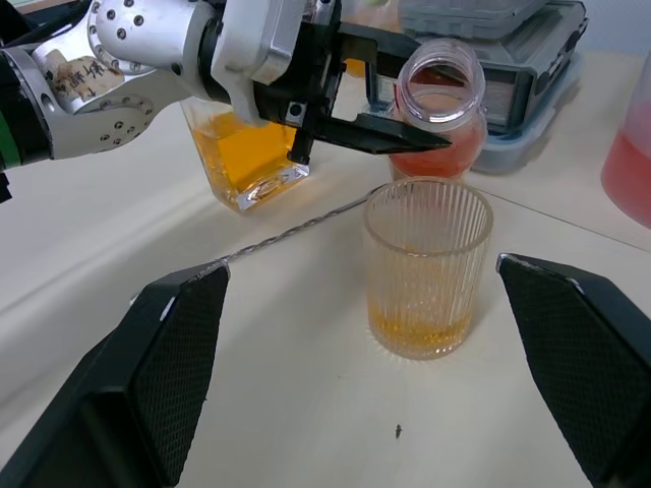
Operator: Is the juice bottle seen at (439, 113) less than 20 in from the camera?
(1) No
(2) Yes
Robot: (2) Yes
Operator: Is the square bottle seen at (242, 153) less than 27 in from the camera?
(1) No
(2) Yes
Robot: (2) Yes
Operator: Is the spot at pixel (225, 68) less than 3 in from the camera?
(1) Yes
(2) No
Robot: (2) No
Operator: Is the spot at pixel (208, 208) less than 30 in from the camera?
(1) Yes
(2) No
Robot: (1) Yes
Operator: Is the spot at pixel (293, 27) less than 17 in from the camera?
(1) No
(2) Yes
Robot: (2) Yes
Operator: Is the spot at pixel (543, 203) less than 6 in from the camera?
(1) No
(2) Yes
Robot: (1) No
